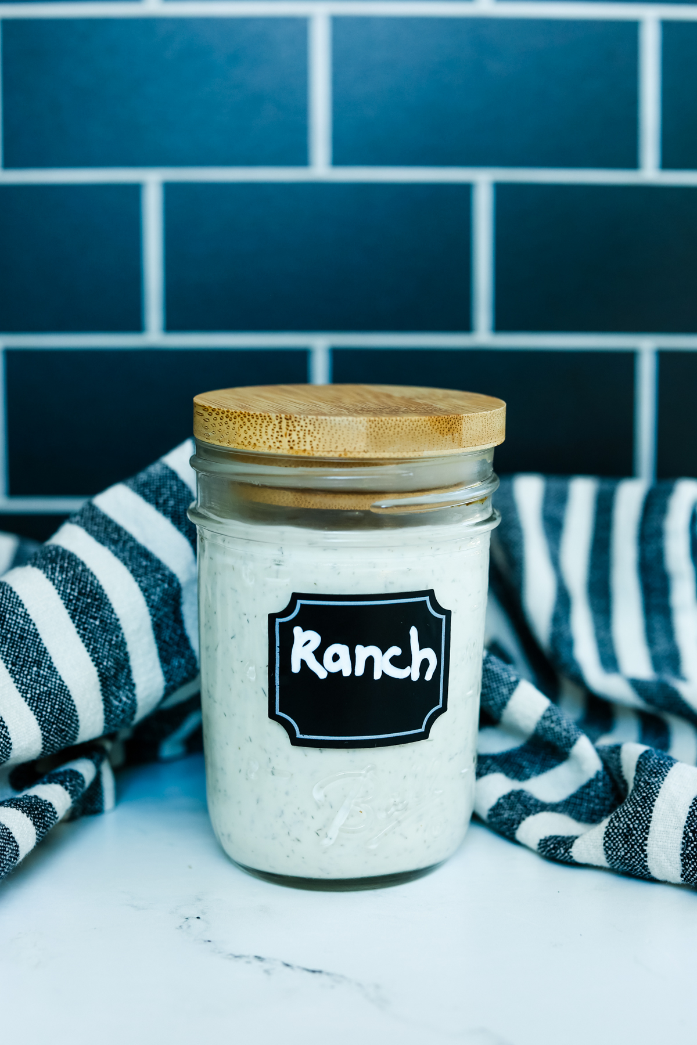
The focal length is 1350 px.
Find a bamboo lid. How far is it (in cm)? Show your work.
Location: (348, 420)
Opposite edges: (193, 418), (505, 422)
Span in pixels = √((505 − 193)² + (422 − 418)²) = 312 px
True span ≈ 8.6 cm
Distance from the camera = focal length × true span / span in pixels = 1350 × 8.6 / 312 = 37.2 cm
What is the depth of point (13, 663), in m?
0.41
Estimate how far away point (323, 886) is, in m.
0.40
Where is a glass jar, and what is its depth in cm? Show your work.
Location: (344, 624)
Opposite edges: (336, 887), (348, 386)
Span in pixels = √((348 − 336)² + (887 − 386)²) = 501 px
True span ≈ 14.3 cm
Distance from the camera = focal length × true span / span in pixels = 1350 × 14.3 / 501 = 38.5 cm
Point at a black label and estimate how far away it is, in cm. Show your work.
Location: (358, 668)
Opposite edges: (269, 680), (448, 655)
Span in pixels = √((448 − 269)² + (680 − 655)²) = 181 px
True span ≈ 5.1 cm
Distance from the camera = focal length × true span / span in pixels = 1350 × 5.1 / 181 = 38.0 cm
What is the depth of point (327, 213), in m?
0.53
